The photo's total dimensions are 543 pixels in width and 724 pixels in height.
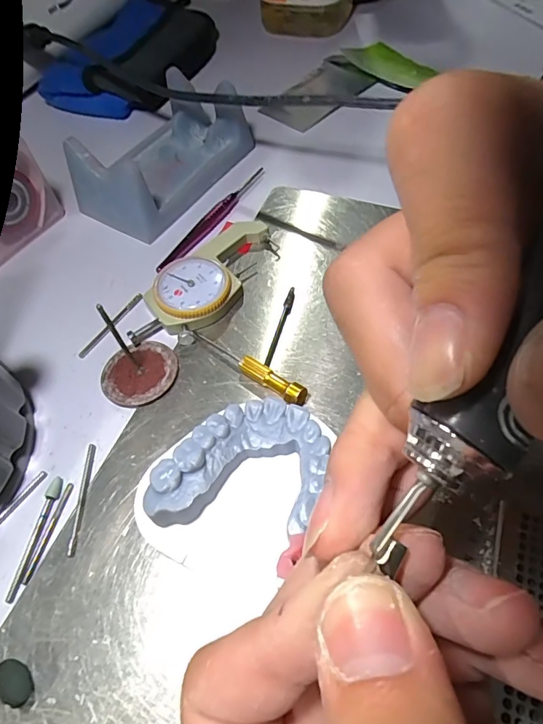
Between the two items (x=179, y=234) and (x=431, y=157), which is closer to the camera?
(x=431, y=157)

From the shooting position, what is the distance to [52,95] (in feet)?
1.10

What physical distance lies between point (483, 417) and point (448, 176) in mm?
39

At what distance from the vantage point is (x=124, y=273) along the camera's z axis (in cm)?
24.4

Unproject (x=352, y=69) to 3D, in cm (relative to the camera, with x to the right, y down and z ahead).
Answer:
(6.1, -22.0, 33.8)

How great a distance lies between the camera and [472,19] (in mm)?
386

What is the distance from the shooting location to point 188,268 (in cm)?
22.6

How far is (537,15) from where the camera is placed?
0.38 m

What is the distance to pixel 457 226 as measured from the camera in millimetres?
72

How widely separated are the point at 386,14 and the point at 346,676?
49.5 cm

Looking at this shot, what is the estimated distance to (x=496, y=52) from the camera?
367 millimetres

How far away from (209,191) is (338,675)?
25.5 centimetres

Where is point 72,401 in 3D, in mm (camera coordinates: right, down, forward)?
(-90, 18, 204)

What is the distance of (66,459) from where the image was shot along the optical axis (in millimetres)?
188

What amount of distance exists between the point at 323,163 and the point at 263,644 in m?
0.27

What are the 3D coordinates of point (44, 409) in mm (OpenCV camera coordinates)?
(-102, 21, 202)

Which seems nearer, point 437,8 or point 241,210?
point 241,210

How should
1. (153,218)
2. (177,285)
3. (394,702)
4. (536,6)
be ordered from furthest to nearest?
(536,6) → (153,218) → (177,285) → (394,702)

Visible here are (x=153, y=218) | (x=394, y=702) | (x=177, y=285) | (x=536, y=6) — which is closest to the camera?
(x=394, y=702)

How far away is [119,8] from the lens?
1.260 feet

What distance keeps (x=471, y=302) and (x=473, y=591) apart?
2.11 inches

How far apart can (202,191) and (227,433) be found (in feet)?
0.57

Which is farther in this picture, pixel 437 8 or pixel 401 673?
pixel 437 8
